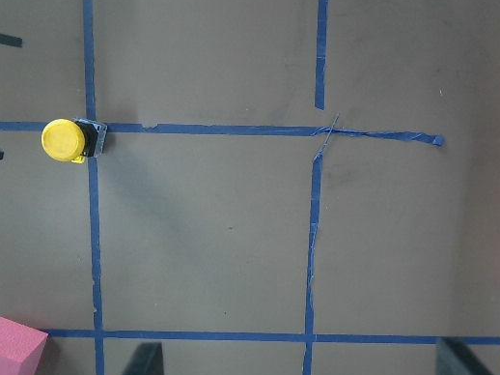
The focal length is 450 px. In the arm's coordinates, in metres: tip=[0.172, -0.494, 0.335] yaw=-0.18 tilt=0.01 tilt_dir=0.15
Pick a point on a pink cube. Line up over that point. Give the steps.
Pink cube: pixel (1, 359)
Spot straight below the gripper: (274, 210)
Error right in the picture ~ -0.285 m
Error up in the picture ~ -0.138 m
Picture right, in the arm's axes = (cos(yaw), sin(yaw)) = (cos(-0.18), sin(-0.18)) = (0.984, -0.179)
Picture up, in the arm's axes = (-sin(yaw), cos(yaw)) = (0.179, 0.984)
Move = error right * picture right + error up * picture up = -0.285 * (0.984, -0.179) + (-0.138) * (0.179, 0.984) = (-0.305, -0.085) m
Target = tip + move = (0.172, -0.494) + (-0.305, -0.085) = (-0.133, -0.579) m
Distance to move = sqrt((-0.305)**2 + (-0.085)**2) = 0.317 m
Lined up already (within 0.02 m)? 0.317 >= 0.02, so no
